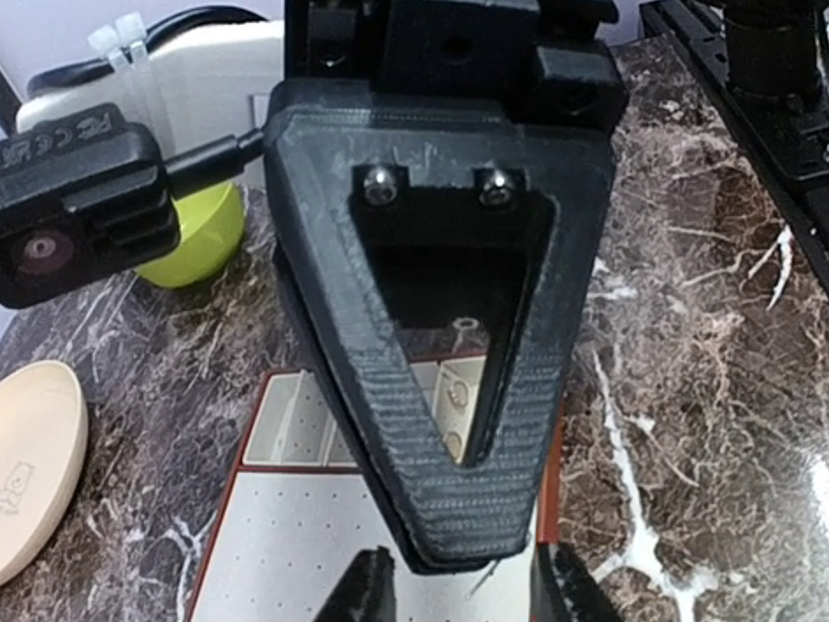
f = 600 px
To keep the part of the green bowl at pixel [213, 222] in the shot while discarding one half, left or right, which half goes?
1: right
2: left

1: right

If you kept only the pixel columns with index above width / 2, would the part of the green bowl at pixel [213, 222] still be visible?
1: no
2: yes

1: no

